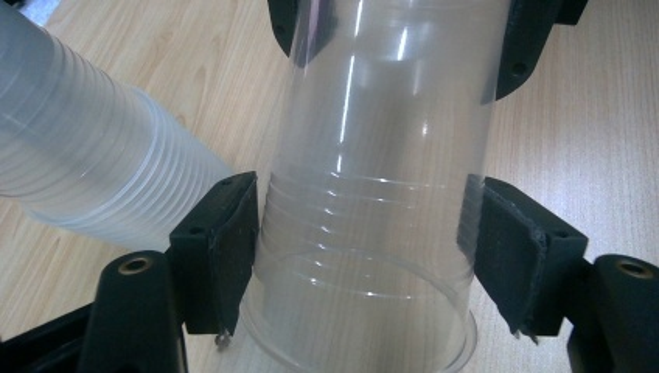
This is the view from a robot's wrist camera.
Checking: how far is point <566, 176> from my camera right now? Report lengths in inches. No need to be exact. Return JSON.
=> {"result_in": 7}
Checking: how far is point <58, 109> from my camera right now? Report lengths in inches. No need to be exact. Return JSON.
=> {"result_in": 4}
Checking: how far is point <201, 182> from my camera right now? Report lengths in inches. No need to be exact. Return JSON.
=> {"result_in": 7}
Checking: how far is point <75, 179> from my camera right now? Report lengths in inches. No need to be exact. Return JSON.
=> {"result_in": 5}
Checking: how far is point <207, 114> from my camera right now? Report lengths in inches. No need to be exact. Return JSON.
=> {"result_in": 11}
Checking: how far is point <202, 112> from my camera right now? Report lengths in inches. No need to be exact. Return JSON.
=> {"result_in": 11}
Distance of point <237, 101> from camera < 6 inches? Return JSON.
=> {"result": false}
